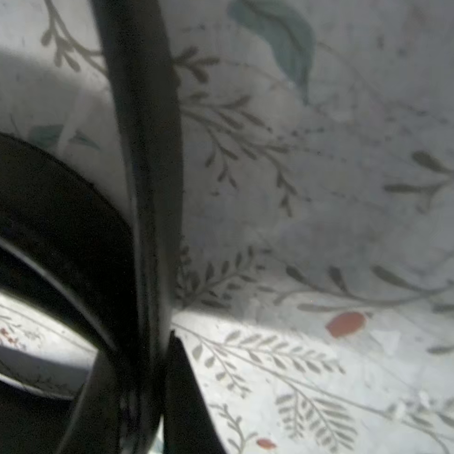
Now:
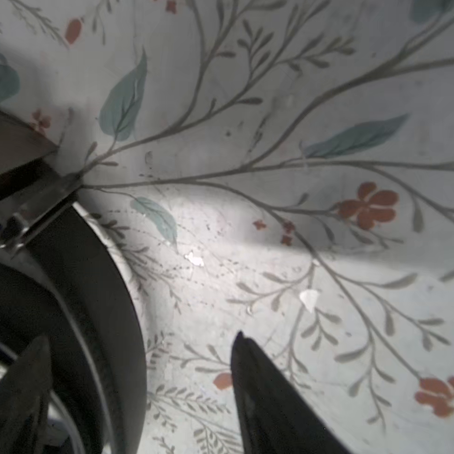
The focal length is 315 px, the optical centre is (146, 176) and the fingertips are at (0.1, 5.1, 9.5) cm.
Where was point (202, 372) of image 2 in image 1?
[310, 310]
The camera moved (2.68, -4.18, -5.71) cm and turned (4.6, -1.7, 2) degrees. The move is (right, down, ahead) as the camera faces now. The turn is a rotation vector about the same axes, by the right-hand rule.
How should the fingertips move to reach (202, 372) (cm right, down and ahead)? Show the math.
Match in image 1: (310, 310)
Lens distortion: small
Corrected for the turn = (310, 310) rotated by (-4.6, 1.7, -2) degrees = (334, 337)
Disparity in x = 334 - 202 = 132 px
Pixels from centre = 334 - 146 = 188 px
Depth = (focal length * move right - pixels from centre * move ahead) / disparity = (315 * 2.68 - 188 * (-5.71)) / 132 = (844.2 - (-1073.48)) / 132 = 1917.68 / 132 = 14.5 cm
Right of the camera: about 2.6 cm
Down from the camera: about 8.4 cm
Offset = (right, down, depth) - fingertips = (2.6, 8.4, 14.5) - (0.1, 5.1, 9.5) = (2.5, 3.3, 5.0) cm
Would the fingertips close on that exact spot? no
